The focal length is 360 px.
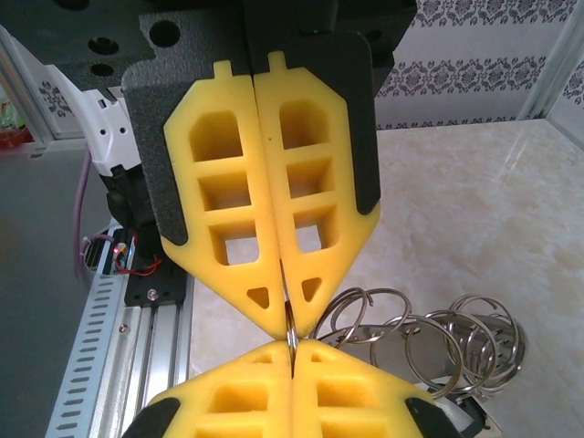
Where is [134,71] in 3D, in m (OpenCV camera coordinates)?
(-0.033, -0.032, 0.075)

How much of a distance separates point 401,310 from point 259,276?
384 mm

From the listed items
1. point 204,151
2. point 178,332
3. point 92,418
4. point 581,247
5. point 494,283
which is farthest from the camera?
point 581,247

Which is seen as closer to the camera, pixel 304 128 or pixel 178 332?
pixel 304 128

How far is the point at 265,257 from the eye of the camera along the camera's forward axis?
0.280 feet

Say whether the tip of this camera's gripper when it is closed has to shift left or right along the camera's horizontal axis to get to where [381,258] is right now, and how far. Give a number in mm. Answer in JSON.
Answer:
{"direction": "right", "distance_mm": 121}

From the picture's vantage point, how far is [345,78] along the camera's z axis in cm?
7.9

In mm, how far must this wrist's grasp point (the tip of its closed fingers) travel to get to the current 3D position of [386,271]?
398

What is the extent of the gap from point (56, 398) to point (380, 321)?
0.354 metres

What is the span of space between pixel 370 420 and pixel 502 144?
754 mm

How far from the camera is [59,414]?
0.348m

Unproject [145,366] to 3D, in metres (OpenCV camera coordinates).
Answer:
(-0.158, 0.155, 0.384)

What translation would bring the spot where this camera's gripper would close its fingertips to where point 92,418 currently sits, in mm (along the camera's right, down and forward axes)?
(-196, 156, 253)

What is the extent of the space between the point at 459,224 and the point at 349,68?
0.512 meters

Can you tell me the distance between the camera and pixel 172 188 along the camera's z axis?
0.080 meters

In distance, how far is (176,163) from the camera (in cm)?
7.8

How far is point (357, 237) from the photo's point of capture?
3.48 inches

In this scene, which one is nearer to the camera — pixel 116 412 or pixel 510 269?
pixel 116 412

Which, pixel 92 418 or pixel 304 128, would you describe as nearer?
pixel 304 128

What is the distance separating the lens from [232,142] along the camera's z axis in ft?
0.290

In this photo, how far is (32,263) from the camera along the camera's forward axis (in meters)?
0.476

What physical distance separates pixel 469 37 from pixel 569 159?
0.291m

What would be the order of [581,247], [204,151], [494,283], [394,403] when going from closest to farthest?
[394,403] < [204,151] < [494,283] < [581,247]

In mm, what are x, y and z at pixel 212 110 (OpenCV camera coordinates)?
(-17, -24, 77)

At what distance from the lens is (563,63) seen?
716 millimetres

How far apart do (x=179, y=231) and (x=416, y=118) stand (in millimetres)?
798

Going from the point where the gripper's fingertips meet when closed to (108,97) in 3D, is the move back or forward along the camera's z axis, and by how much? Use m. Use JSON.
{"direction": "forward", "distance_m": 0.251}
